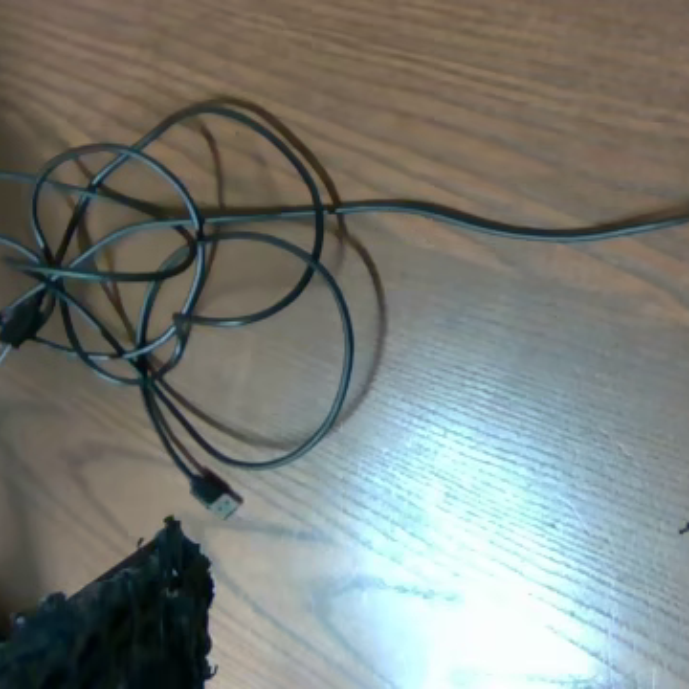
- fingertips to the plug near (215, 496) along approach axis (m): 0.246
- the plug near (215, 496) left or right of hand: left
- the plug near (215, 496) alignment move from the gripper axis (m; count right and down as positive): (-0.138, 0.183)
